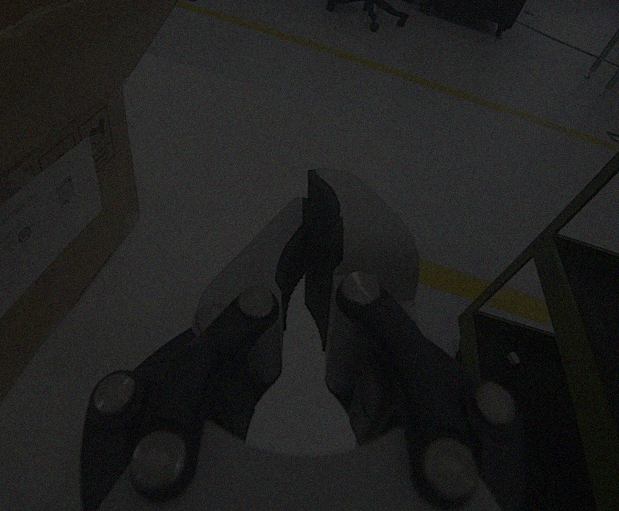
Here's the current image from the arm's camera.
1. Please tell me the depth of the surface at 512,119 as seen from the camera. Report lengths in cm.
Around 249 cm
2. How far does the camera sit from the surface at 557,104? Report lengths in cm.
Around 285 cm
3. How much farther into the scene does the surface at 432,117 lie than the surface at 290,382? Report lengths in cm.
Around 185 cm
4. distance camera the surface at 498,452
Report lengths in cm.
Around 7 cm
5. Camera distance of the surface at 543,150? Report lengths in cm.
Around 230 cm
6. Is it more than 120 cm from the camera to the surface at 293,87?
Yep
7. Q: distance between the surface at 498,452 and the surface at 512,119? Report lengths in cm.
Around 292 cm
